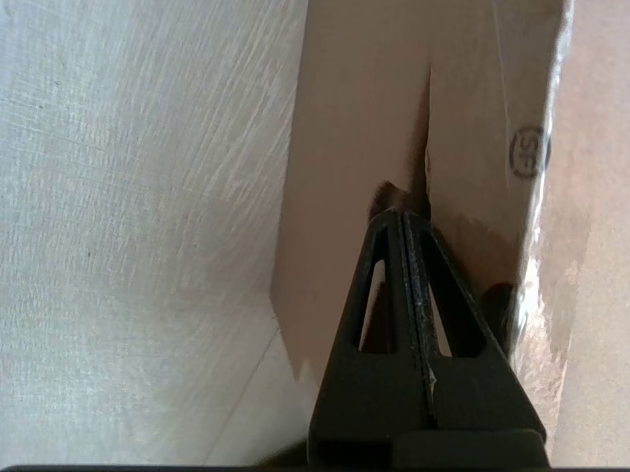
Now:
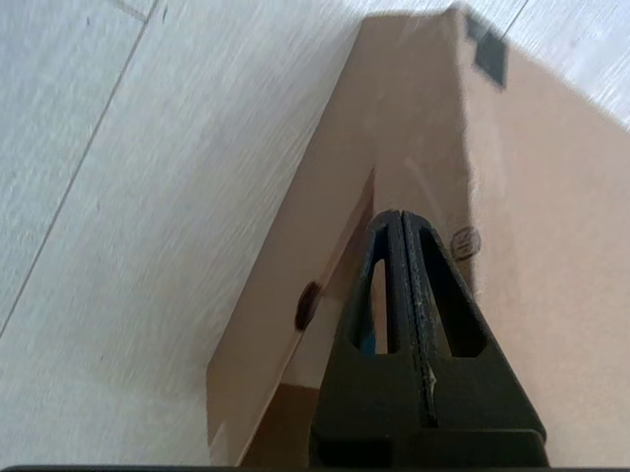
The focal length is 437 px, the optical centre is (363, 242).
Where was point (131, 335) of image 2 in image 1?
[96, 213]
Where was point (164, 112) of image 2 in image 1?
out of view
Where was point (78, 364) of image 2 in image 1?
[34, 258]
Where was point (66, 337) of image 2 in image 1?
[2, 223]
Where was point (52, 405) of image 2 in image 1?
[18, 313]
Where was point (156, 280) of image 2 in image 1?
[110, 128]
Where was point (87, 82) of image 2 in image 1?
out of view
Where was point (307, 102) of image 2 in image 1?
out of view
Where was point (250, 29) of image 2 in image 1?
out of view
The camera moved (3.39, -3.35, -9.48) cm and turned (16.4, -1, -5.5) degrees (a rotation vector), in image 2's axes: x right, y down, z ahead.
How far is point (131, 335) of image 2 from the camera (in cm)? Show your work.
Match in image 1: (96, 213)
Lens distortion: small
Corrected for the turn = (96, 213) rotated by (-16.4, 1, 5.5) degrees = (101, 314)
Shift in x = 101 − 131 = -30 px
Pixels from centre = 101 − 363 = -262 px
Depth = (focal length × move right − pixels from centre × move ahead) / shift = (437 × 3.39 − (-262) × (-9.48)) / (-30) = (1481.43 − 2483.76) / (-30) = -1002.33 / (-30) = 33.4 cm
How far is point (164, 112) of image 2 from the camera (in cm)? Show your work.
Match in image 1: out of view, so can't triangulate
Depth ≈ 27.6 cm
